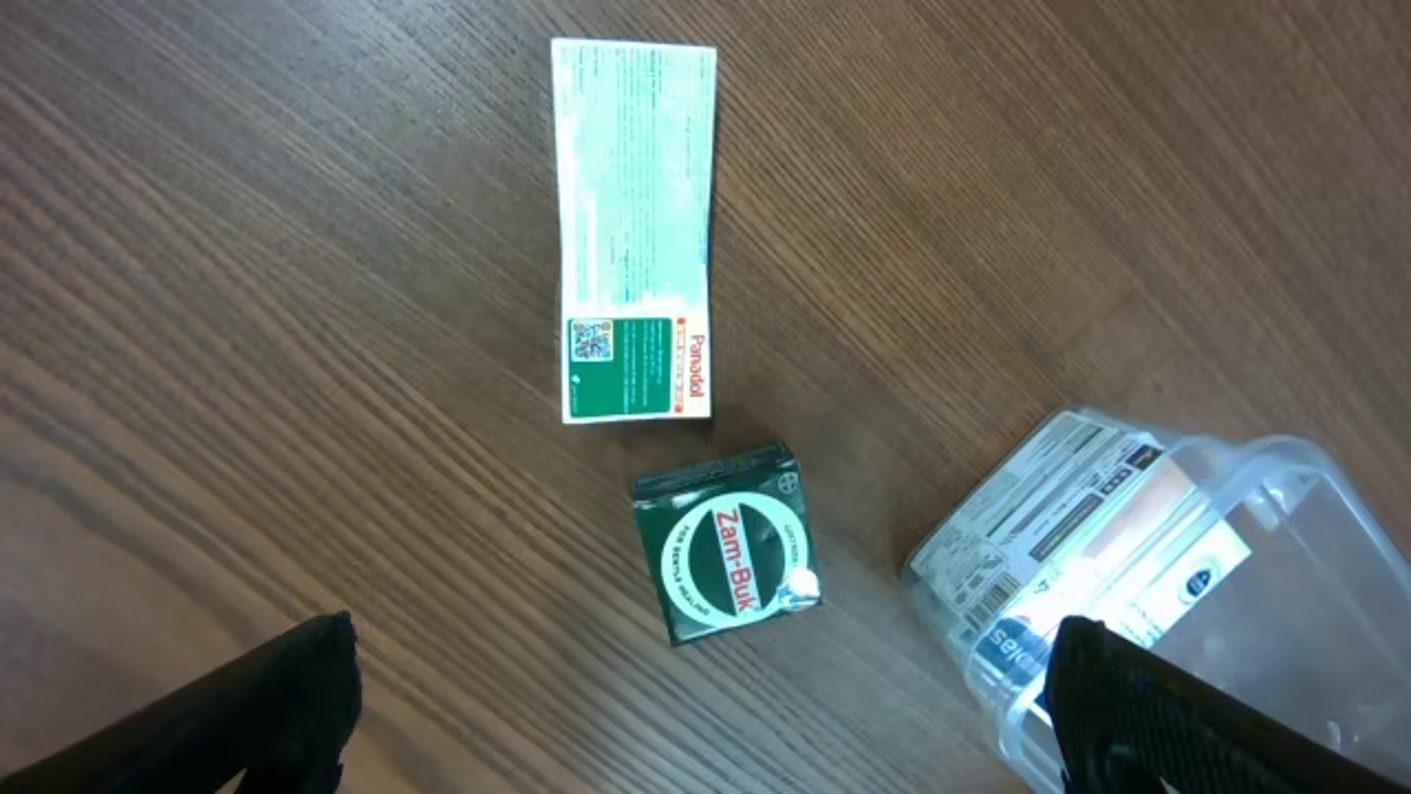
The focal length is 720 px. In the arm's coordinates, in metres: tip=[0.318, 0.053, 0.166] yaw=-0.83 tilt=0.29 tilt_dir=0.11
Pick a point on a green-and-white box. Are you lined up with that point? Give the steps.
Green-and-white box: pixel (633, 89)
Spot straight below the gripper: (629, 398)
Gap right in the image ≈ 0.003 m
Gap up in the image ≈ 0.097 m
Image right, in the arm's axes = (cos(yaw), sin(yaw)) = (cos(-0.83), sin(-0.83)) = (0.675, -0.738)
Image up, in the arm's axes = (-sin(yaw), cos(yaw)) = (0.738, 0.675)
Move = gap right * image right + gap up * image up = 0.003 * (0.675, -0.738) + 0.097 * (0.738, 0.675) = (0.074, 0.063) m
Target = tip + move = (0.318, 0.053) + (0.074, 0.063) = (0.392, 0.116) m
Distance to move = sqrt(0.074^2 + 0.063^2) = 0.097 m
Lined up (within 0.02 m)? 0.097 >= 0.02, so no
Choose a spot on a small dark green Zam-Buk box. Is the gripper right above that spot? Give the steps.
Small dark green Zam-Buk box: pixel (722, 510)
Spot straight below the gripper: (629, 398)
Gap right in the image ≈ 0.032 m
Gap up in the image ≈ -0.043 m
Image right, in the arm's axes = (cos(yaw), sin(yaw)) = (cos(-0.83), sin(-0.83)) = (0.675, -0.738)
Image up, in the arm's axes = (-sin(yaw), cos(yaw)) = (0.738, 0.675)
Move = gap right * image right + gap up * image up = 0.032 * (0.675, -0.738) + (-0.043) * (0.738, 0.675) = (-0.010, -0.053) m
Target = tip + move = (0.318, 0.053) + (-0.010, -0.053) = (0.308, 0.000) m
Distance to move = sqrt((-0.010)^2 + (-0.053)^2) = 0.054 m
Lined up (within 0.02 m)? 0.054 >= 0.02, so no
